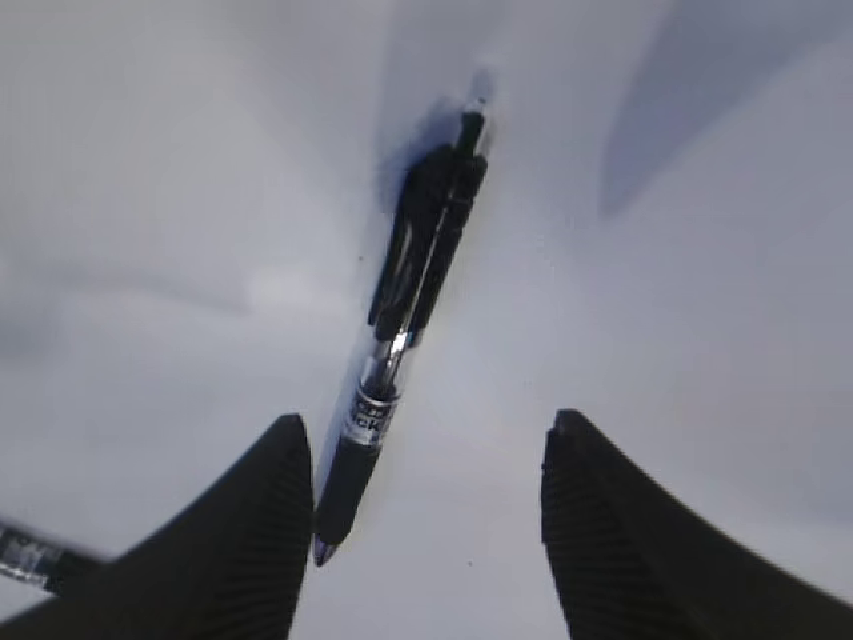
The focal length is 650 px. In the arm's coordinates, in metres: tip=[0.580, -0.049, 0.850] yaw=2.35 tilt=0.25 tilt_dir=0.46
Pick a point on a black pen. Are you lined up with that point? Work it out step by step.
Black pen: at (412, 286)
Spot straight below the gripper: (434, 297)
Offset right in the image ~ -0.005 m
Offset up in the image ~ 0.004 m
Image right, in the arm's axes = (cos(yaw), sin(yaw)) = (cos(2.35), sin(2.35)) = (-0.703, 0.711)
Image up, in the arm's axes = (-sin(yaw), cos(yaw)) = (-0.711, -0.703)
Move = offset right * image right + offset up * image up = -0.005 * (-0.703, 0.711) + 0.004 * (-0.711, -0.703) = (0.001, -0.006) m
Target = tip + move = (0.580, -0.049) + (0.001, -0.006) = (0.581, -0.055) m
Distance to move = sqrt(0.001**2 + (-0.006)**2) = 0.006 m
Lined up (within 0.02 m)? 0.006 < 0.02, so yes
